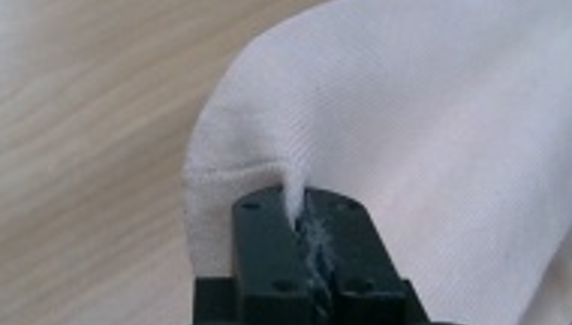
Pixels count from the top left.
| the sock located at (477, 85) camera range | 16.2 centimetres |
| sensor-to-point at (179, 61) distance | 23.5 centimetres |
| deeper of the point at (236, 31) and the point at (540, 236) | the point at (236, 31) |
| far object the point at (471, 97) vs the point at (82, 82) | the point at (82, 82) |
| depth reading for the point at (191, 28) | 24.8 centimetres |
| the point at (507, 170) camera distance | 14.4 centimetres |
